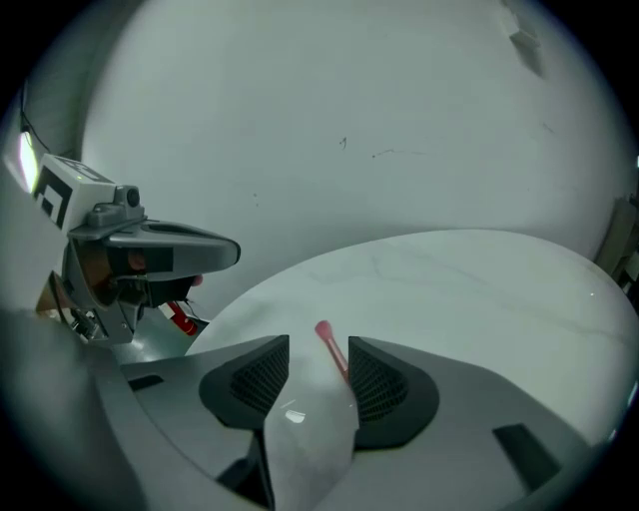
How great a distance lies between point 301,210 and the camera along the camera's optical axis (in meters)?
0.370

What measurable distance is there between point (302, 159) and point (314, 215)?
0.443ft

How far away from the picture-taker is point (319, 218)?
0.374 meters

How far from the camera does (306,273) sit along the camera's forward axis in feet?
0.961

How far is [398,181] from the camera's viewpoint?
0.280 m

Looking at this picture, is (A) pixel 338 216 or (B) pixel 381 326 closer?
(B) pixel 381 326

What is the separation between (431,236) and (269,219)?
0.419 m

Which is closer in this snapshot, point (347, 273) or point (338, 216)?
point (347, 273)

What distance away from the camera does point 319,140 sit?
26.6 centimetres

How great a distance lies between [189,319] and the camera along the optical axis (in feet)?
2.825

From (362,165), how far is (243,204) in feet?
1.063

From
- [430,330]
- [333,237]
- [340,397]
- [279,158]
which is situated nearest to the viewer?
[340,397]

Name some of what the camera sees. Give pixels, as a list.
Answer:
- thin pink stick (332, 349)

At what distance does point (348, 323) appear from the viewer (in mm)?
197

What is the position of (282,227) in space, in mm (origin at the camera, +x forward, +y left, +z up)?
(411, 96, 99)

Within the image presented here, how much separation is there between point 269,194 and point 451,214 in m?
0.456

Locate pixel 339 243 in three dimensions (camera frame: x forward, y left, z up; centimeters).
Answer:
(40.4, -6.3, 5.3)

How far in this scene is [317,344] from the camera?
0.599ft
